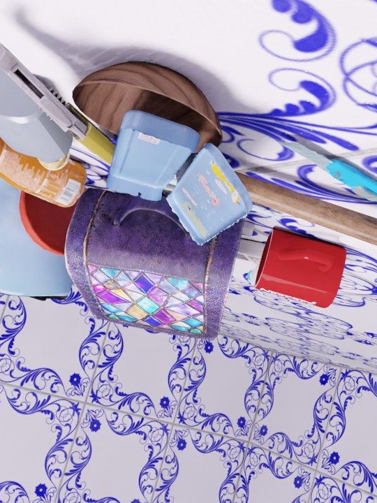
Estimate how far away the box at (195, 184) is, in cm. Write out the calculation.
Opposite edges: (118, 135), (246, 216)
Real size ≈ 13.4 cm
Size in pixels = sqrt((246 - 118)^2 + (216 - 135)^2) = 151 px
Focal length ≈ 640 px
Depth = focal length * real size / size in pixels = 640 * 13.4 / 151 = 56.8 cm
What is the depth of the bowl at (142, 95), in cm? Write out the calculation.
Opposite edges: (72, 92), (217, 116)
Real size ≈ 11.3 cm
Size in pixels = sqrt((217 - 72)^2 + (116 - 92)^2) = 147 px
Depth = focal length * real size / size in pixels = 640 * 11.3 / 147 = 49.2 cm
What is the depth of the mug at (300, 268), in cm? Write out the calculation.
Opposite edges: (261, 256), (341, 279)
Real size ≈ 10.7 cm
Size in pixels = sqrt((341 - 261)^2 + (279 - 256)^2) = 83 px
Depth = focal length * real size / size in pixels = 640 * 10.7 / 83 = 82.5 cm
